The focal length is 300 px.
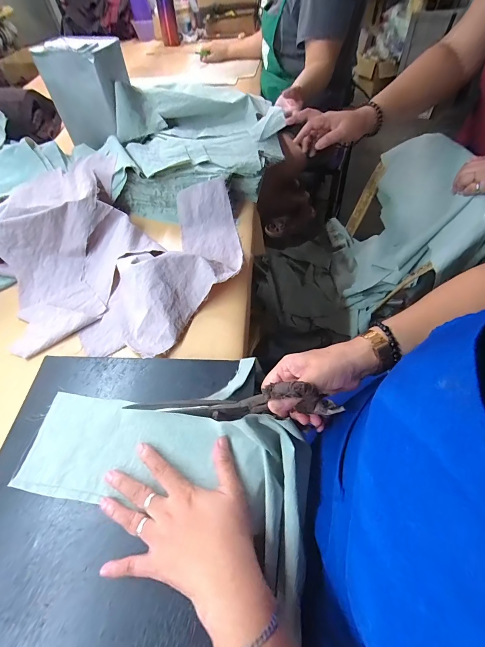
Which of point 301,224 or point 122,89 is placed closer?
point 122,89

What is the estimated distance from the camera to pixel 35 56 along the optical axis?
560mm

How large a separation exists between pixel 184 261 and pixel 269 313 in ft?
1.471

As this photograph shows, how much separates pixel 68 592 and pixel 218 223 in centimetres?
54.1

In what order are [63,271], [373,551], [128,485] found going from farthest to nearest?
[63,271] → [128,485] → [373,551]

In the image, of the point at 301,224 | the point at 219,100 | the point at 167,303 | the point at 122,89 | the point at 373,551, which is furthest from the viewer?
the point at 301,224

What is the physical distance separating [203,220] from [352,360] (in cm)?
41.2

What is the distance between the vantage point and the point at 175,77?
1134 millimetres

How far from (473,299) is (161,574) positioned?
15.79 inches

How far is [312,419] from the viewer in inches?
12.88

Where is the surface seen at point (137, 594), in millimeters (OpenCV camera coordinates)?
(-94, 242, 278)

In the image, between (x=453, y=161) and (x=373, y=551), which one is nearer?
(x=373, y=551)

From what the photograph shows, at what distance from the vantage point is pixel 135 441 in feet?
1.146

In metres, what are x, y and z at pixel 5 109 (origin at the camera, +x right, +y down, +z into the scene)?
(-0.589, -0.534, 0.717)

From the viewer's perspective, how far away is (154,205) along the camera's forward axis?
60.4 centimetres

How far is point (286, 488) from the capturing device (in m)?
0.311

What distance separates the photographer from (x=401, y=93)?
69.1cm

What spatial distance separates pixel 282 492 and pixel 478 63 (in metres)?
0.945

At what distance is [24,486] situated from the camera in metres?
0.330

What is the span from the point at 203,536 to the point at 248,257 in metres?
0.401

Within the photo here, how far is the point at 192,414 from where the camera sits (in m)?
0.351

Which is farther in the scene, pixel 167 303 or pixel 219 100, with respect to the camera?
pixel 219 100

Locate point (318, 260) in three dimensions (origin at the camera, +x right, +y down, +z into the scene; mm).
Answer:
(246, -208, 962)
